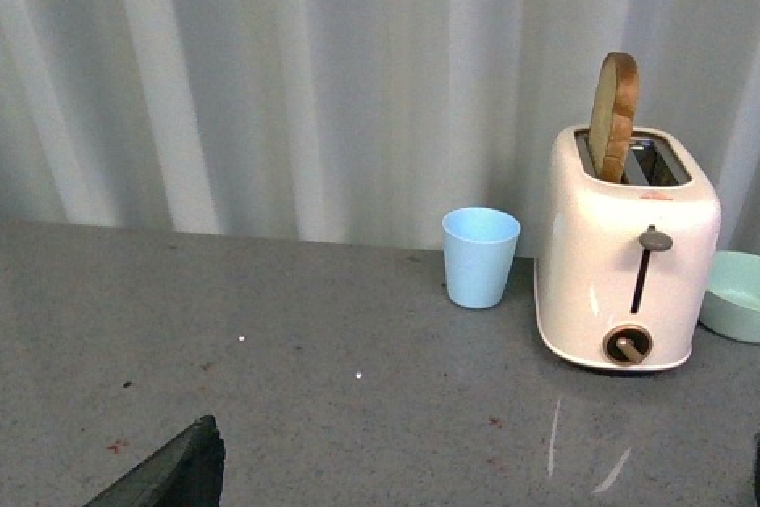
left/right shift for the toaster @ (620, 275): right: 14.3cm
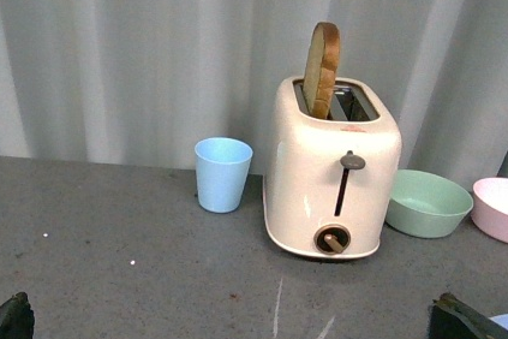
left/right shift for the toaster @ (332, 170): right: 14.4cm
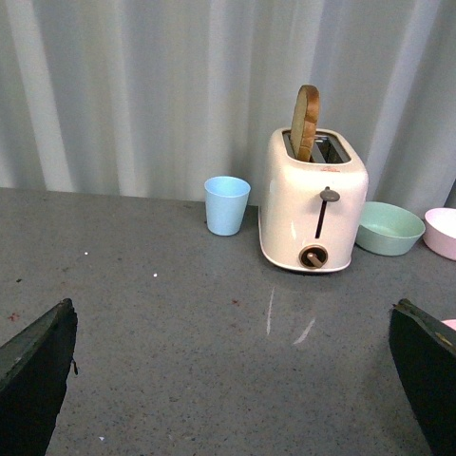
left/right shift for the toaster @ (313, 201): right: 14.4cm
